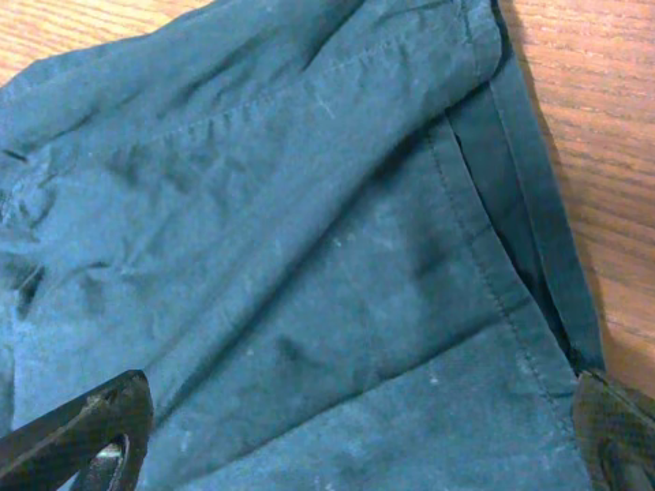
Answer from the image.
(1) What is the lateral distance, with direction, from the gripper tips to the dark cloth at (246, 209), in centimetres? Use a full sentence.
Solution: The side-to-side move that centers the gripper on the dark cloth at (246, 209) is 5.7 centimetres to the left.
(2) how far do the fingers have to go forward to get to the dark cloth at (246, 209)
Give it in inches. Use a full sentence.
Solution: In the gripper's forward direction, the gap from the tips to the dark cloth at (246, 209) measures 5.4 inches.
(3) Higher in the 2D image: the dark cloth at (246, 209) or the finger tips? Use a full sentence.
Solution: The dark cloth at (246, 209) is higher in the 2D image.
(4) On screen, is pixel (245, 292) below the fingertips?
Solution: No.
